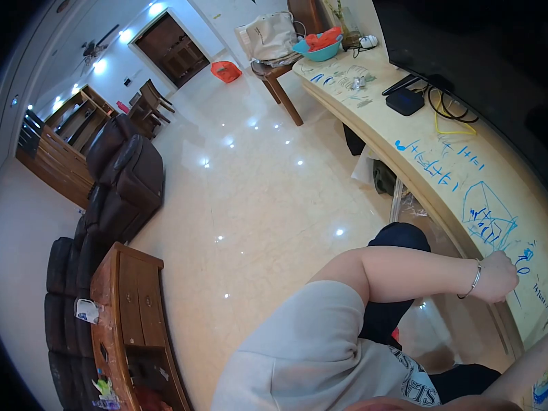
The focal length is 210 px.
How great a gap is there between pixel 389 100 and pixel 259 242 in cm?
87.8

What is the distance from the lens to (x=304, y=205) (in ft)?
3.475

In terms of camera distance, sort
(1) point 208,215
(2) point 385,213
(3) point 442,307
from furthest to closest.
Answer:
(1) point 208,215
(2) point 385,213
(3) point 442,307

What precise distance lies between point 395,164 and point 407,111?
0.545ft

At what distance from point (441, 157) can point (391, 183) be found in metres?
0.414

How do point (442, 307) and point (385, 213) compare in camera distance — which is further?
point (385, 213)

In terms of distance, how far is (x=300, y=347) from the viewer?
146 millimetres

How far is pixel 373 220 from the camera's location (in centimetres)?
83.4

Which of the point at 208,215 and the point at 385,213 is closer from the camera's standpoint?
the point at 385,213

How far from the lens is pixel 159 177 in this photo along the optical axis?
75.00 inches

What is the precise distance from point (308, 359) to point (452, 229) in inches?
18.82

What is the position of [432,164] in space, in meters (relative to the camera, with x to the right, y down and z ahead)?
(0.367, -0.101, 0.384)

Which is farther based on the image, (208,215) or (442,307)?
(208,215)

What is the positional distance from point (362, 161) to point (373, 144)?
277mm

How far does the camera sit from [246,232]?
3.824 ft

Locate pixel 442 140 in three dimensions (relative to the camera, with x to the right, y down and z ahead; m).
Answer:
(0.420, -0.171, 0.386)

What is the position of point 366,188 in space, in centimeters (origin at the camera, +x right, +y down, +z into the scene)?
(43.2, -8.3, 91.8)

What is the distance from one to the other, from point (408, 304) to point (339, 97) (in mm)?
667

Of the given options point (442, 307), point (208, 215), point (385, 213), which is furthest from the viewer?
point (208, 215)

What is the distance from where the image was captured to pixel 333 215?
3.122 feet

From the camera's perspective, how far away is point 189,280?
48.23 inches

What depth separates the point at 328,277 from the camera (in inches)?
10.65

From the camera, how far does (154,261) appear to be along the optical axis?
142.6 cm
